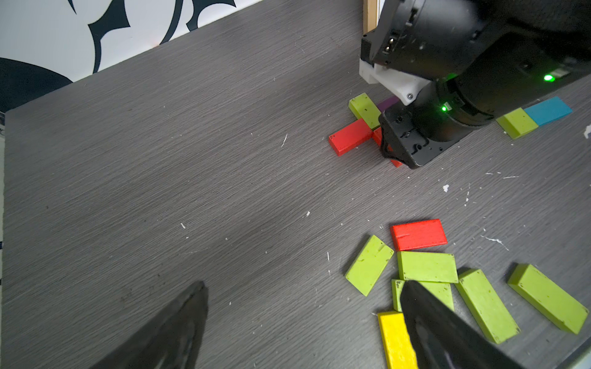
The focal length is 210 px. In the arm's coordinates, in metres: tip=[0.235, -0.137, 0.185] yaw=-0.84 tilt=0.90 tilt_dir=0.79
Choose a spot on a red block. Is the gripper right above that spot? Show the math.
Red block: at (419, 235)
Spot straight below the gripper: (312, 284)
Gap right in the image: about 0.131 m
Gap up in the image: about 0.050 m
Image right, in the arm's axes = (cos(yaw), sin(yaw)) = (cos(-0.84), sin(-0.84)) = (0.667, -0.745)
Image up, in the arm's axes = (-sin(yaw), cos(yaw)) = (0.745, 0.667)
Move = gap right * image right + gap up * image up = 0.131 * (0.667, -0.745) + 0.050 * (0.745, 0.667) = (0.125, -0.064) m
Target = tip + move = (0.235, -0.137) + (0.125, -0.064) = (0.360, -0.201) m
Distance to move = sqrt(0.125^2 + (-0.064)^2) = 0.140 m
Lined up (within 0.02 m)? 0.140 >= 0.02, so no
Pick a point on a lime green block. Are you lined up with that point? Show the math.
Lime green block: at (526, 275)
Spot straight below the gripper: (312, 284)
Gap right in the image: about 0.236 m
Gap up in the image: about 0.007 m
Image right, in the arm's axes = (cos(yaw), sin(yaw)) = (cos(-0.84), sin(-0.84)) = (0.667, -0.745)
Image up, in the arm's axes = (-sin(yaw), cos(yaw)) = (0.745, 0.667)
Move = gap right * image right + gap up * image up = 0.236 * (0.667, -0.745) + 0.007 * (0.745, 0.667) = (0.163, -0.171) m
Target = tip + move = (0.235, -0.137) + (0.163, -0.171) = (0.398, -0.308) m
Distance to move = sqrt(0.163^2 + (-0.171)^2) = 0.236 m
Lined up (within 0.02 m)? 0.236 >= 0.02, so no
